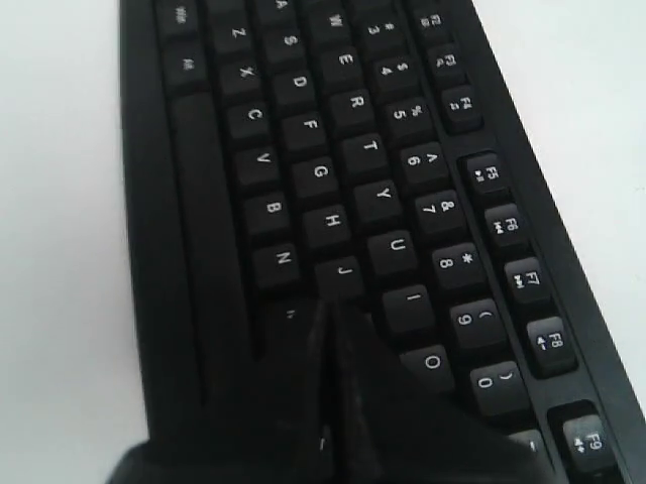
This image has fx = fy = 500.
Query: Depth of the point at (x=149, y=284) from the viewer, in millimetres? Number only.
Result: 170
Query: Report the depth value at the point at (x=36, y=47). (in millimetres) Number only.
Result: 222
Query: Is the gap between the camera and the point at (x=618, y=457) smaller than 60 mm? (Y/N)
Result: N
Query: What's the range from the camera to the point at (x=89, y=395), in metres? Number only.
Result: 0.171
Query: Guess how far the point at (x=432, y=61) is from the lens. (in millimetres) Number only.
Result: 187
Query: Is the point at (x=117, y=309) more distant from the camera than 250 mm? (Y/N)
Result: N
